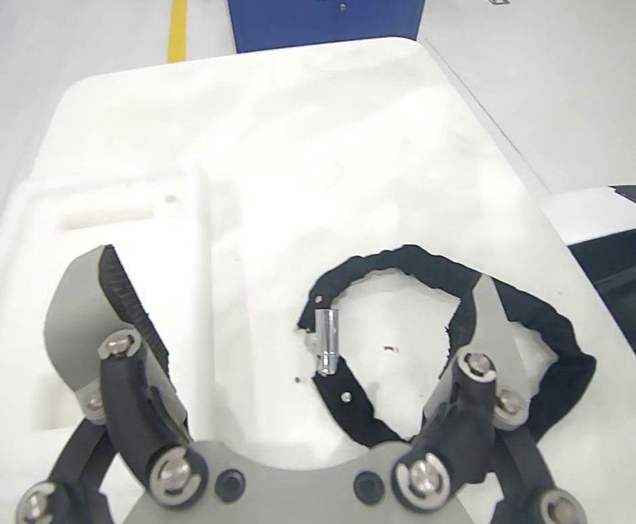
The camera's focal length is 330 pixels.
Please compare the point at (123, 320) and the cylinder at (328, 341) and say which is nearer to the camera. Return JSON.
Answer: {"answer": "point at (123, 320)"}
Quick one: depth of the point at (8, 436)? In cm, please. Return JSON.
Answer: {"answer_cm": 21.4}
Please tell me the depth of the point at (461, 92) as seen from the camera. In cm, please. Return JSON.
Answer: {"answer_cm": 155.9}
does the point at (439, 367) sit further than 20 cm away from the lens
Return JSON.
Answer: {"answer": true}
Tell me if the point at (341, 254) is farther away than the point at (349, 81). Return JSON.
Answer: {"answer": false}
